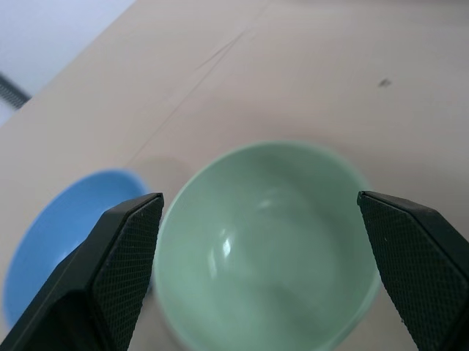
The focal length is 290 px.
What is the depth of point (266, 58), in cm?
32.8
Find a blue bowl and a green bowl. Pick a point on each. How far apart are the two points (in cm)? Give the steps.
Blue bowl: at (67, 219), depth ≈ 26.5 cm
Green bowl: at (264, 266), depth ≈ 19.3 cm
Offset across the image ≈ 17.6 cm
Depth offset = 26.5 - 19.3 = 7.2 cm
Total distance = sqrt(offset across the image^2 + depth offset^2) = sqrt(17.6^2 + 7.2^2) = 19.0 cm
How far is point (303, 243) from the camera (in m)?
0.191
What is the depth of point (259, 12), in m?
0.387
